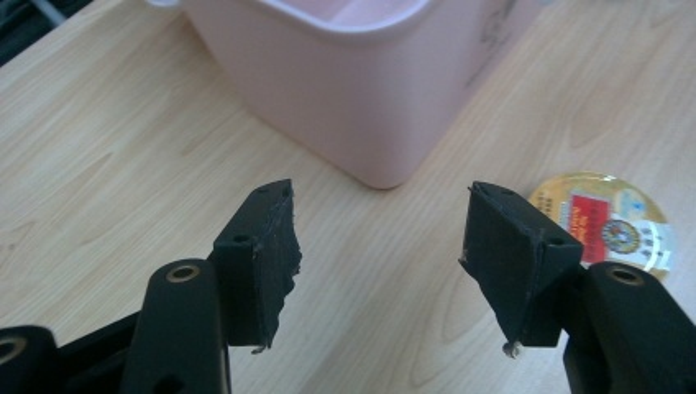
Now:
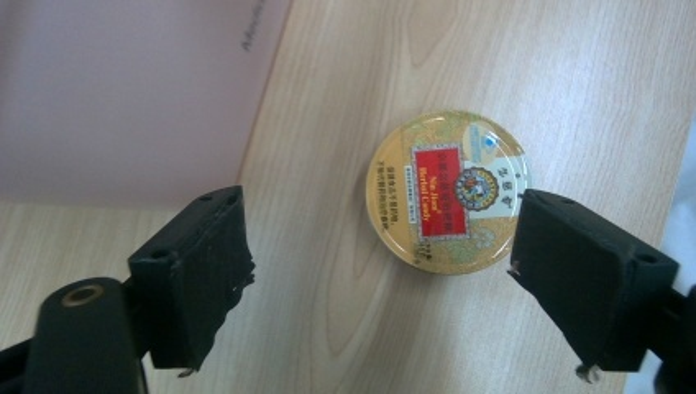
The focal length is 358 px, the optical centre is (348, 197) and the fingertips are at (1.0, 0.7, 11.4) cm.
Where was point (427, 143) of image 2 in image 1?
[584, 191]
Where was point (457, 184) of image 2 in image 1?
[603, 228]
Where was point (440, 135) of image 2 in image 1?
[596, 189]
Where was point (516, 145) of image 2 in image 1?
[661, 215]
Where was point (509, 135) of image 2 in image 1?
[657, 207]
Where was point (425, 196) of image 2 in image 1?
[575, 228]
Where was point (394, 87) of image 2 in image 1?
[553, 156]
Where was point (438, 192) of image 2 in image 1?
[586, 228]
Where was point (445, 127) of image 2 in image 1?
[601, 185]
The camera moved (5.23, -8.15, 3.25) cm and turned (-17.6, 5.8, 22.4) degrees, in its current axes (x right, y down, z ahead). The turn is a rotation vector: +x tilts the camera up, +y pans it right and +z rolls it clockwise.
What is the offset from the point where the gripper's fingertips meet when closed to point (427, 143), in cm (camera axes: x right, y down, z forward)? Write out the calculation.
In image 1: (584, 191)
Lens distortion: small
With the camera's turn undone = (584, 191) rotated by (17.6, -5.8, -22.4) degrees = (512, -5)
Shift in y = -5 - 143 = -148 px
Pixels from centre = -5 - 197 = -202 px
Depth = (focal length × move down - pixels from centre × move ahead) / shift = (358 × (-8.15) - (-202) × 3.25) / (-148) = (-2917.7 - (-656.5)) / (-148) = -2261.2 / (-148) = 15.3 cm
Right of the camera = (x - centre x) × depth / focal length = (427 - 348) × 15.3 / 358 = 3.4 cm
Down from the camera = (y - centre y) × depth / focal length = (143 - 197) × 15.3 / 358 = -2.3 cm
Offset = (right, down, depth) - fingertips = (3.4, -2.3, 15.3) - (1.0, 0.7, 11.4) = (2.4, -3.0, 3.9) cm
Is that point where the fingertips would close? no
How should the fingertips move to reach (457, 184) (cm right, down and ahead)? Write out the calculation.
In image 1: (603, 228)
Lens distortion: small
With the camera's turn undone = (603, 228) rotated by (17.6, -5.8, -22.4) degrees = (537, 27)
Shift in y = 27 - 184 = -157 px
Pixels from centre = 27 - 197 = -170 px
Depth = (focal length × move down - pixels from centre × move ahead) / shift = (358 × (-8.15) - (-170) × 3.25) / (-157) = (-2917.7 - (-552.5)) / (-157) = -2365.2 / (-157) = 15.1 cm
Right of the camera = (x - centre x) × depth / focal length = (457 - 348) × 15.1 / 358 = 4.6 cm
Down from the camera = (y - centre y) × depth / focal length = (184 - 197) × 15.1 / 358 = -0.5 cm
Offset = (right, down, depth) - fingertips = (4.6, -0.5, 15.1) - (1.0, 0.7, 11.4) = (3.6, -1.2, 3.7) cm
Is that point where the fingertips would close? no
